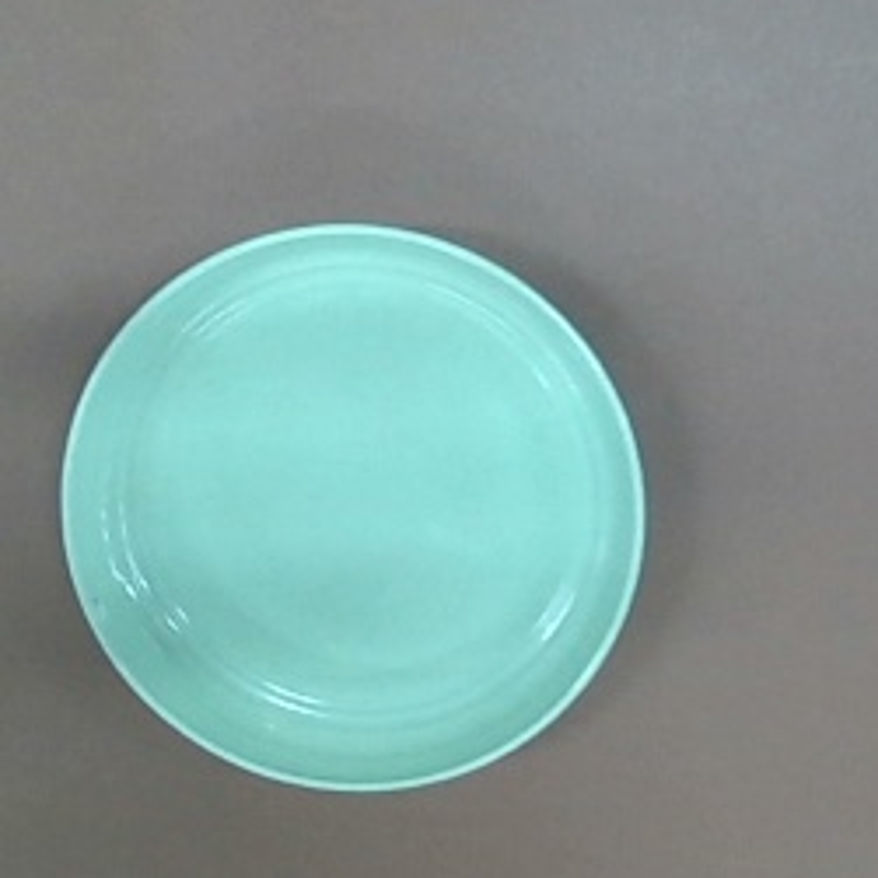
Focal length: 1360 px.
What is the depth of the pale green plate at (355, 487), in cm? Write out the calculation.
Real span ~ 19.6 cm
Edge pixels: (64, 508), (641, 508)
Span in the image = 641 - 64 = 577 px
Depth = focal length * real span / span in the image = 1360 * 19.6 / 577 = 46.2 cm
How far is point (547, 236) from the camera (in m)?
0.465
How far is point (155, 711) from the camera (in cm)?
47.1
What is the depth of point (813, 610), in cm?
49.3
